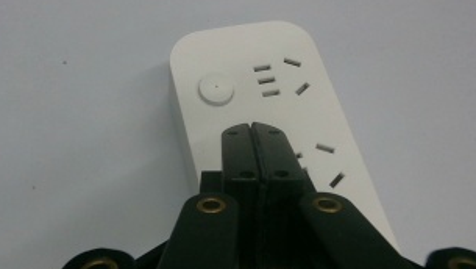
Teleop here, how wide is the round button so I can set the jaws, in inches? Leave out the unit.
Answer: 0.6
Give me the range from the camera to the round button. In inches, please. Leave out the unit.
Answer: 5.6
